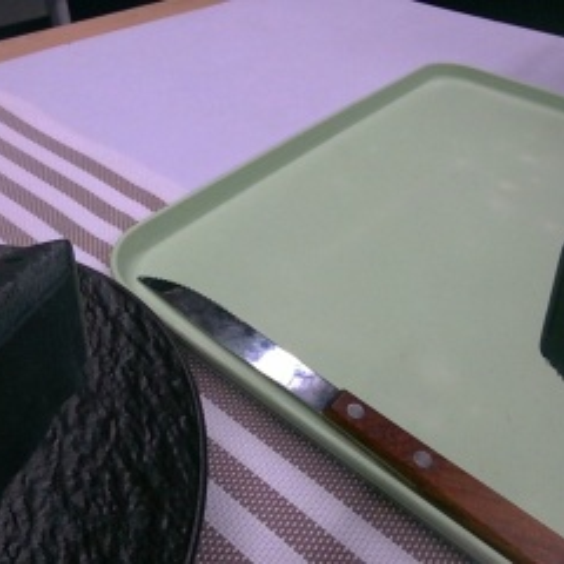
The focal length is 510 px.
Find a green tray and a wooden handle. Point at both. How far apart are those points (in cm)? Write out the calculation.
Green tray: pixel (374, 240), depth ~ 27.2 cm
Wooden handle: pixel (487, 513), depth ~ 15.9 cm
Difference across the image ~ 9.6 cm
Depth difference = 27.2 - 15.9 = 11.3 cm
Total distance = sqrt(difference across the image**2 + depth difference**2) = sqrt(9.6**2 + 11.3**2) = 14.8 cm
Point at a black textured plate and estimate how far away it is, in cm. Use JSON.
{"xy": [102, 504], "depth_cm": 15.2}
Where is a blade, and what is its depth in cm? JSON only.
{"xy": [231, 332], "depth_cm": 21.5}
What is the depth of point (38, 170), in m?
0.301
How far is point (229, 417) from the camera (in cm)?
19.3
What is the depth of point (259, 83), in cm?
42.1
